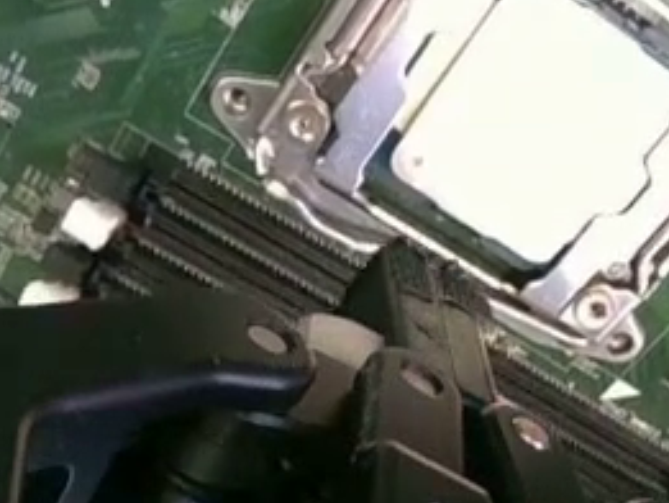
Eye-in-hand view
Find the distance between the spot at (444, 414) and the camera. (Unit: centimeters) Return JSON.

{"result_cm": 11.4}

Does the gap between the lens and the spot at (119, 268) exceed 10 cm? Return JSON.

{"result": true}

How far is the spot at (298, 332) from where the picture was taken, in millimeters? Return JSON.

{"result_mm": 116}

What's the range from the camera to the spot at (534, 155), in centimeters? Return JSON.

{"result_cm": 18.8}

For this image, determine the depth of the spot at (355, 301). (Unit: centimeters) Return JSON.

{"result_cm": 15.7}

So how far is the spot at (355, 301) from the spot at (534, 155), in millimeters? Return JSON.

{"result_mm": 52}

